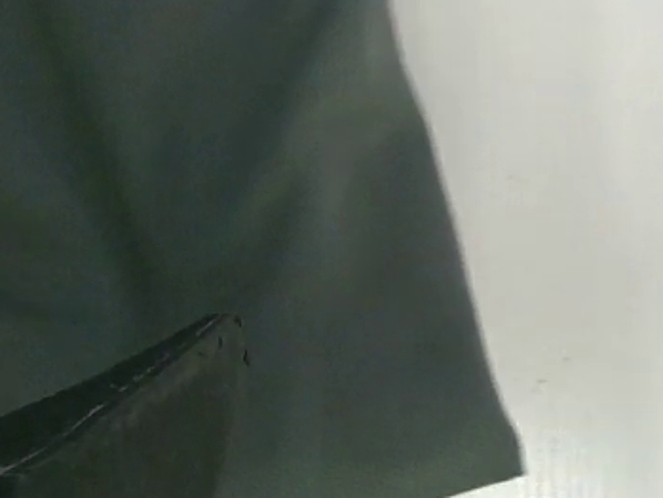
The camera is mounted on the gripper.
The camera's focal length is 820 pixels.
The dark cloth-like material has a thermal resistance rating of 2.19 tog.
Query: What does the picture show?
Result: A dark grey-green piece of what looks like fabric lies on a pale surface, with a dark gripper tip at the lower left.
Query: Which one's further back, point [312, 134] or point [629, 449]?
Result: Point [629, 449]
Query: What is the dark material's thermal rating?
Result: 2.19 tog
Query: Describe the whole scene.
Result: A dark grey-green sheet of what looks like cloth, with soft folds, covers most of the view. A pale, nearly plain surface shows along the right side. A worn, dark pointed gripper tip reaches in from the lower left.
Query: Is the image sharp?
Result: No, it is rather soft and grainy, with little fine detail.
